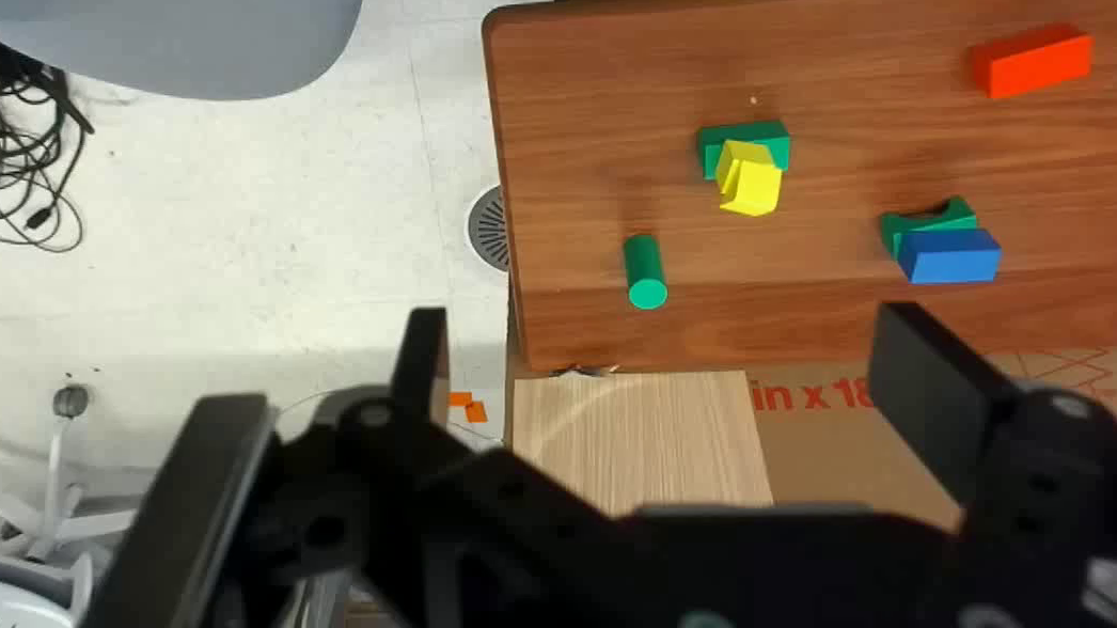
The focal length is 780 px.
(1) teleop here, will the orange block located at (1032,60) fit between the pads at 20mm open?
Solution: no
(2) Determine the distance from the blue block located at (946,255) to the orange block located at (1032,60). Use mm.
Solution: 148
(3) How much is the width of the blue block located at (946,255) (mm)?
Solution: 42
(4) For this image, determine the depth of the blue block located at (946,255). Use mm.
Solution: 589
